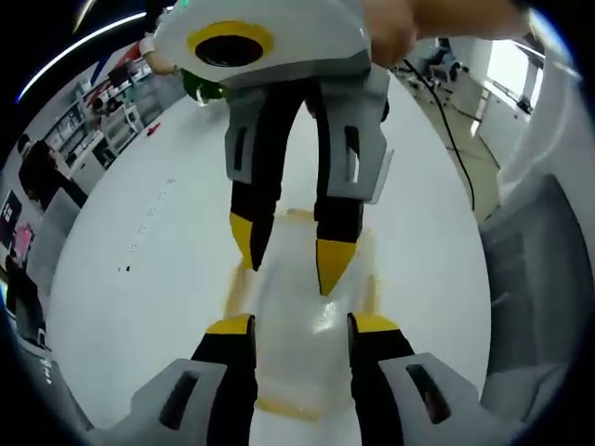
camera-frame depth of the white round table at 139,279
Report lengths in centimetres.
The depth is 23.6 centimetres.
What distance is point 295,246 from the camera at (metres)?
The camera is 0.251 metres from point 295,246.
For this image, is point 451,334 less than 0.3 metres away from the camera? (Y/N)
Y
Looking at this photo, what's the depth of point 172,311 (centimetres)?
I'd say 20.8 centimetres.
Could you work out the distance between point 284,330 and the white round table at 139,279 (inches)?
roughly 10.1 inches
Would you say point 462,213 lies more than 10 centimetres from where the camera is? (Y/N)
Y
